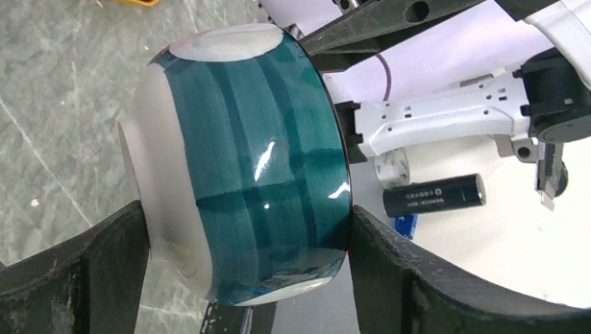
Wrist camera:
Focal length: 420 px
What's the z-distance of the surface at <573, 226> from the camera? 154 centimeters
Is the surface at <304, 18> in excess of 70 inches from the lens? no
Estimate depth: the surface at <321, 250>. 14 centimeters
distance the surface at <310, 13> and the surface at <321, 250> 71 centimeters
